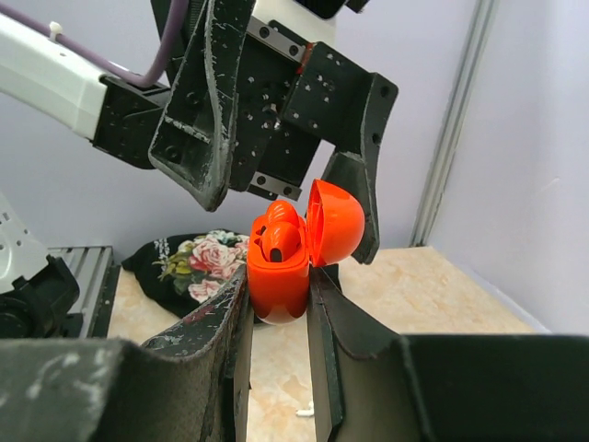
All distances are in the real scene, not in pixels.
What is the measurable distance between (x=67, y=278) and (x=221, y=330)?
0.425 m

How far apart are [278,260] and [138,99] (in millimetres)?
223

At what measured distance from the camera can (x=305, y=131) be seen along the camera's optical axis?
0.736 feet

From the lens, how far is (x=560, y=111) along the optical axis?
601 millimetres

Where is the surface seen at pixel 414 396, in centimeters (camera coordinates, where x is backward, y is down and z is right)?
(-3.3, 1.6, 1.1)

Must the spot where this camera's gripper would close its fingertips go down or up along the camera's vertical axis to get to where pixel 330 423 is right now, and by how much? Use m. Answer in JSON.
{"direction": "down", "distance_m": 0.019}

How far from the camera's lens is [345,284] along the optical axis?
0.707 metres

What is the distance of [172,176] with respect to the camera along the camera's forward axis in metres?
0.172

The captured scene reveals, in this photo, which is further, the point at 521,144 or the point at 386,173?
the point at 386,173

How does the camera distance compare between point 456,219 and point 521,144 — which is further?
point 456,219

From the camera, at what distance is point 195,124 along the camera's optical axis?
0.616 ft

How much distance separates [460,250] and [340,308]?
83.2 centimetres

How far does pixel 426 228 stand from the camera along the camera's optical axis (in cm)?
92.5

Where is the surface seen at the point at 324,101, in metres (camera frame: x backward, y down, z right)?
(-0.222, -0.075, 0.018)

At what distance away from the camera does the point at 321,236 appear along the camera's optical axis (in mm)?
112

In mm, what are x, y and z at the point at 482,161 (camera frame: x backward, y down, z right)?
(-764, -133, 402)

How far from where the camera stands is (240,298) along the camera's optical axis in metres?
0.110

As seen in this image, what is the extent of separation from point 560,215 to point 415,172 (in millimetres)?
322

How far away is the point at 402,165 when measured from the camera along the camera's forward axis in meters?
0.844

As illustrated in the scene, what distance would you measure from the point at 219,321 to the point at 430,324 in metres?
0.613

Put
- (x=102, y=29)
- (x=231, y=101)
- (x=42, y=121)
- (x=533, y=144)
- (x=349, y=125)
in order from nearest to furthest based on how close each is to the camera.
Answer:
(x=231, y=101), (x=349, y=125), (x=102, y=29), (x=42, y=121), (x=533, y=144)

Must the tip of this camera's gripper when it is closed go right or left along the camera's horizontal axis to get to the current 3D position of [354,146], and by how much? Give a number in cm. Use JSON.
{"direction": "right", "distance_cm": 3.9}

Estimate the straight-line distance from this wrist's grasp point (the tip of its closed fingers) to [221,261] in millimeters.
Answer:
524

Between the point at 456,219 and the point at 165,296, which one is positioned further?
the point at 456,219

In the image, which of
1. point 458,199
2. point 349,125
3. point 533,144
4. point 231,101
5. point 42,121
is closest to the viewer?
point 231,101

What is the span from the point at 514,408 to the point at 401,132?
83.6 cm

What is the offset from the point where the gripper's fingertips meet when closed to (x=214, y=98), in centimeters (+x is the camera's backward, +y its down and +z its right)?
(-0.7, -7.4, -3.1)
